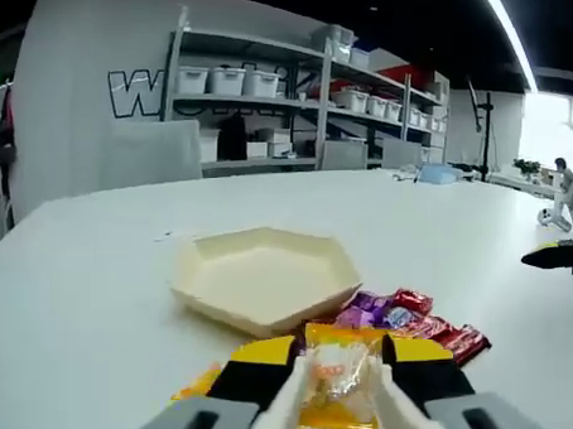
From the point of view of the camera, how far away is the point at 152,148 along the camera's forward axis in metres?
1.005

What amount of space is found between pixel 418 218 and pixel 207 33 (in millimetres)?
2111

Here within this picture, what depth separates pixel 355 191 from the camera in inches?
34.49

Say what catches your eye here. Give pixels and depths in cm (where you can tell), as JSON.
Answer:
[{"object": "round white table", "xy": [67, 307]}, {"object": "yellow-and-clear wrapped snack packet", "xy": [336, 389]}, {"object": "cream hexagonal plastic tray", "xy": [266, 278], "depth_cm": 31.7}]

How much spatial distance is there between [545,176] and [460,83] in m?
2.925

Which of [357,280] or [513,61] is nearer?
[357,280]

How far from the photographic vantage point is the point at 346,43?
2.538 m

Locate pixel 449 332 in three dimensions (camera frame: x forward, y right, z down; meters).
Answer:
(0.193, 0.146, 0.111)

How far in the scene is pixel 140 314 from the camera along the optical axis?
0.779ft

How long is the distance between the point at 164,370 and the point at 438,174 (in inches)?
53.84

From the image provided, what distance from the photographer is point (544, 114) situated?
9.753 ft

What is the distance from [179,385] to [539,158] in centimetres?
579.7

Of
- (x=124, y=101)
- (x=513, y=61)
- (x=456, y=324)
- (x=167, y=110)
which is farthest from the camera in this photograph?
(x=513, y=61)

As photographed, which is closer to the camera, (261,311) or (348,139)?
(261,311)

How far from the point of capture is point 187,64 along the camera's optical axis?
2201 millimetres

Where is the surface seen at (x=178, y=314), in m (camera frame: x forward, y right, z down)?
(0.246, -0.115, 0.100)

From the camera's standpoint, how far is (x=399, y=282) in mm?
310

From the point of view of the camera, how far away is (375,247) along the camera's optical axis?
418 mm
